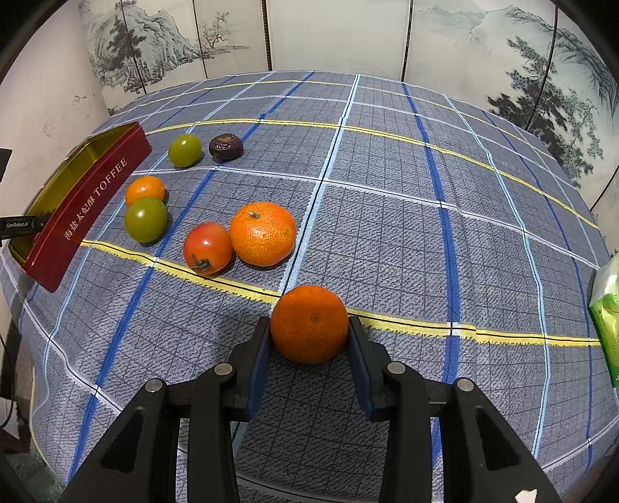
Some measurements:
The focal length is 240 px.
Q1. Guess how far the counter seen at (425,231) is from the lens. Measure in cm. Use a full sentence.
A1. Judging by eye, the counter seen at (425,231) is 16.1 centimetres from the camera.

Q2. In this picture, how far from the camera is the orange seen at (309,324)? Measure in cm. Use a full sentence.
A2. The estimated depth of the orange seen at (309,324) from the camera is 10.1 centimetres.

Q3. If I'm looking through this camera, how far away is the surface at (198,310)? Measure in cm. Use a full sentence.
A3. Seen from the camera, the surface at (198,310) lies at a depth of 13.3 centimetres.

Q4. whether the surface at (471,134) is farther from the viewer than the surface at (301,267)
A4. yes

Q5. Tell me the distance from the viewpoint to the surface at (258,460). Measure in cm. Use a full sentence.
A5. The scene depth at the surface at (258,460) is 8.8 centimetres.

Q6. Quick one: the surface at (311,129) nearer the lens than the surface at (345,268)?
A6. no

